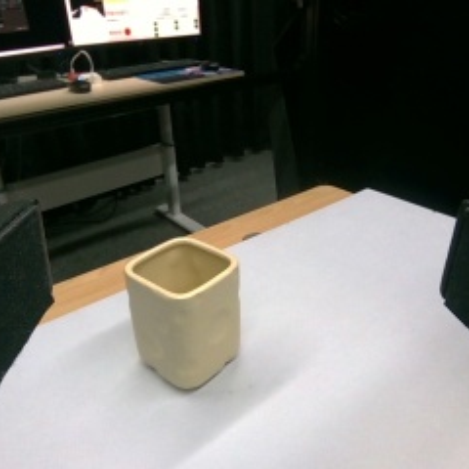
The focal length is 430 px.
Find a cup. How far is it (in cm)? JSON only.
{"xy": [184, 309], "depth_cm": 33.1}
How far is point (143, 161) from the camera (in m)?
1.985
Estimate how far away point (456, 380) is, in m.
0.377
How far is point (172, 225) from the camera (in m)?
2.102
